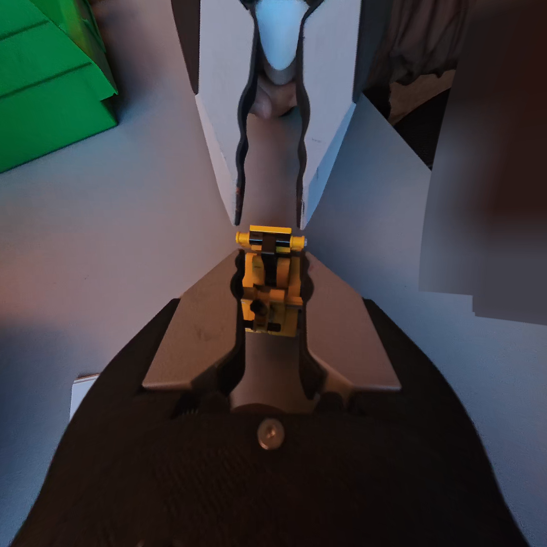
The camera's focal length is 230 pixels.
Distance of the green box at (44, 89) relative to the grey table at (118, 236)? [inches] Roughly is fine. about 5 inches
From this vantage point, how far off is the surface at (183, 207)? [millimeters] about 191 millimeters
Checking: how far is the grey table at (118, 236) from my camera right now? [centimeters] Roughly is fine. about 19 centimeters
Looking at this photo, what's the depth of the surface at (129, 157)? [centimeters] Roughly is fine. about 21 centimeters
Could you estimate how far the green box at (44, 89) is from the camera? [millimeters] about 174 millimeters
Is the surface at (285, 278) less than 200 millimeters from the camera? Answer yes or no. yes
